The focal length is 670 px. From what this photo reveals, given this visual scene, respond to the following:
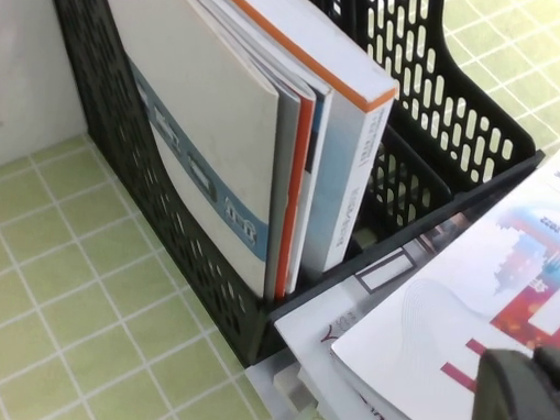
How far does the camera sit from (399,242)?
0.452 meters

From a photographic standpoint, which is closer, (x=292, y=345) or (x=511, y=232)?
(x=292, y=345)

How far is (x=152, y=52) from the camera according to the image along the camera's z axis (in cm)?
33.8

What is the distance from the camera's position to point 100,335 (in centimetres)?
50.5

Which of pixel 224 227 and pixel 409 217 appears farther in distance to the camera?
pixel 409 217

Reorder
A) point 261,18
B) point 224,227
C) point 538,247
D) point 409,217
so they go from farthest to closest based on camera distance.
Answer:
point 409,217, point 538,247, point 224,227, point 261,18

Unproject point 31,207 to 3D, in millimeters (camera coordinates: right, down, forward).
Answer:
(-208, -2, 563)

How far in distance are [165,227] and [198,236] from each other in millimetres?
82

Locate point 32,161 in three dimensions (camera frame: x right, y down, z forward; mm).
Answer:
(-217, -43, 589)

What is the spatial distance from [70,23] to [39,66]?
0.072 m

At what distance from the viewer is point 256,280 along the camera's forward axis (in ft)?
1.315

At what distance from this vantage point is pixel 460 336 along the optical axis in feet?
1.368

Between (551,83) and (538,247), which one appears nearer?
(538,247)

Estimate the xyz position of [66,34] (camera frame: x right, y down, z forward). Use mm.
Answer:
(-155, -127, 491)

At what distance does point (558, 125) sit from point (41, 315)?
20.36 inches

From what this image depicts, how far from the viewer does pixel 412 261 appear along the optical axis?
1.475ft

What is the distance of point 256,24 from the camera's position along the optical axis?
0.993ft

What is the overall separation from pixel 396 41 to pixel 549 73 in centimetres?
22.8

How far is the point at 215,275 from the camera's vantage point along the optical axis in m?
0.469

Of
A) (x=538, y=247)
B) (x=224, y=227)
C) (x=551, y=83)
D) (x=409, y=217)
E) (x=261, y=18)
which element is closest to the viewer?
(x=261, y=18)

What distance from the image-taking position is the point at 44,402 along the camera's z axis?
18.59 inches

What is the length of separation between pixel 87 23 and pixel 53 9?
0.079 m

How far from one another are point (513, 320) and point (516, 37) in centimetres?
42.5
